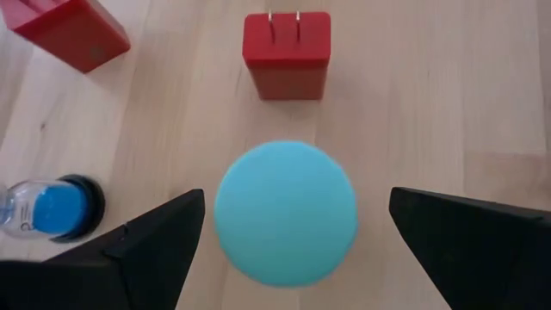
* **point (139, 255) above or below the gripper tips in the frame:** below
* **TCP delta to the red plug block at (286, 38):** 5 mm to the left, 62 mm up and 59 mm forward
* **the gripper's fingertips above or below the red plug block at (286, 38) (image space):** below
